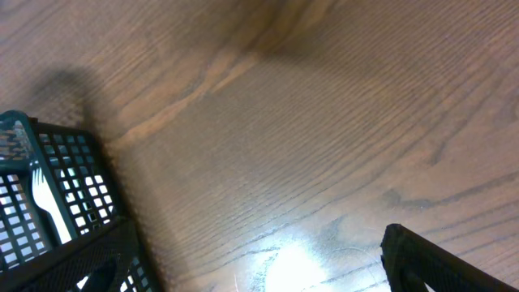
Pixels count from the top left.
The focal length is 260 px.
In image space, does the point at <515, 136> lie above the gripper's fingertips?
yes
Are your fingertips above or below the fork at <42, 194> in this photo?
below
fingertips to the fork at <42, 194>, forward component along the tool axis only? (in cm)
18.7 centimetres
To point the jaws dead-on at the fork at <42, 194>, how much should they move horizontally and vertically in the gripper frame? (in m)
left 0.260 metres, down 0.113 metres
